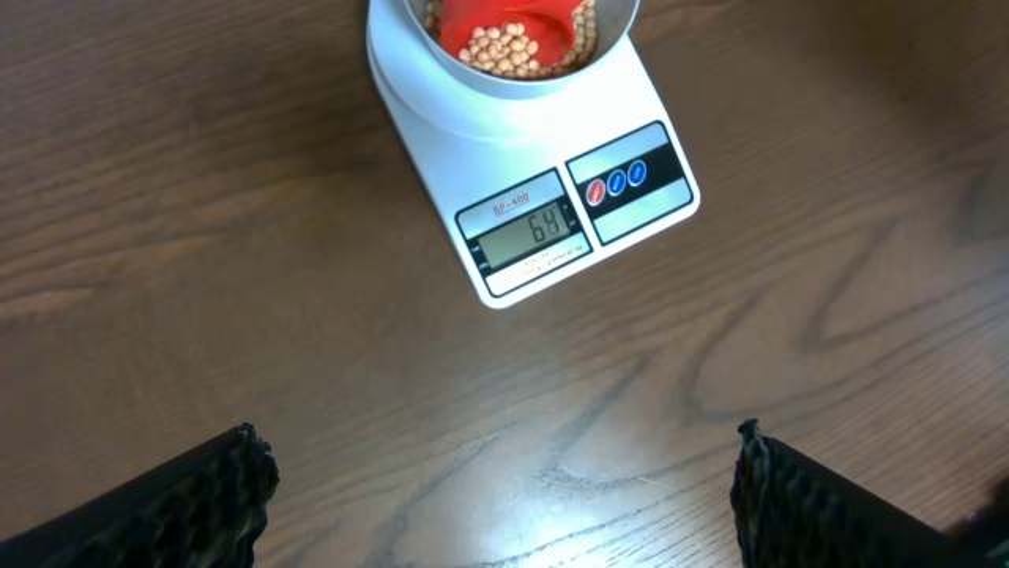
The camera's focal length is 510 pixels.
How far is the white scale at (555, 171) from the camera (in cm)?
31.2
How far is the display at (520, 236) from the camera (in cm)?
30.6
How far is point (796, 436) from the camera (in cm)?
33.2
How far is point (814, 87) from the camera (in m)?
0.352
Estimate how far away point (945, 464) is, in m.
0.342
